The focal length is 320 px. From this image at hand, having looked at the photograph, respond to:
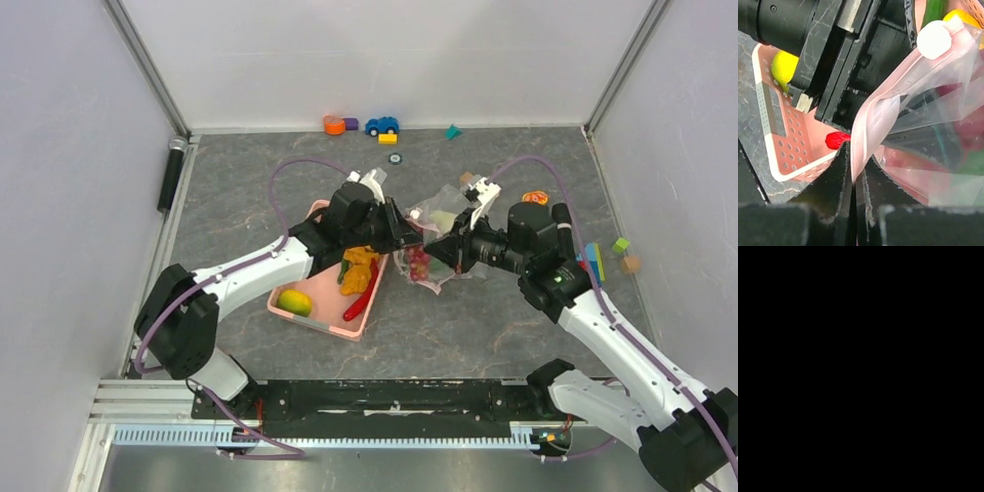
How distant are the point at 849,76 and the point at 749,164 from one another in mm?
376

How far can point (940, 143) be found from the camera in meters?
0.196

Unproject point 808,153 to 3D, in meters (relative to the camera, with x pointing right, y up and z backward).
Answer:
(-0.069, -0.040, -0.429)

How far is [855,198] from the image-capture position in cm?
8.7

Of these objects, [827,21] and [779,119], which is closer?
[827,21]

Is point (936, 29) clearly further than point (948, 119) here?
No

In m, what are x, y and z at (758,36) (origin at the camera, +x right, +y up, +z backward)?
(-0.058, 0.049, -0.180)

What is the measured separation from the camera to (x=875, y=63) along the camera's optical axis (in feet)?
0.565

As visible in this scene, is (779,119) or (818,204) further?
(779,119)

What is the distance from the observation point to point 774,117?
0.399m

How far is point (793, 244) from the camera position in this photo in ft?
0.104

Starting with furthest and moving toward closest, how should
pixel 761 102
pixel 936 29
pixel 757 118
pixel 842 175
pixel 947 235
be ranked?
pixel 757 118, pixel 761 102, pixel 936 29, pixel 842 175, pixel 947 235

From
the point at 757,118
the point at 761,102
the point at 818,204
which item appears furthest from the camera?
the point at 757,118

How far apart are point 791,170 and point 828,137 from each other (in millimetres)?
62

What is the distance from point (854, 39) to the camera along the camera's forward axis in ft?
0.522

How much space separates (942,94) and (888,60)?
3.7 cm

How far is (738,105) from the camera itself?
0.544 meters

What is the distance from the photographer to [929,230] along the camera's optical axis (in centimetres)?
3.3

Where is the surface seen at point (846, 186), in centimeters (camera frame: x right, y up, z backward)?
(-0.4, -1.8, -9.2)

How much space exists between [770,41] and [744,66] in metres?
0.424

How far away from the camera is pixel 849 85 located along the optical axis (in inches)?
6.62

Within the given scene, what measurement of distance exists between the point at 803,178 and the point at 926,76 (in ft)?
0.847

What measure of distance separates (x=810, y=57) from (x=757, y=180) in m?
0.360
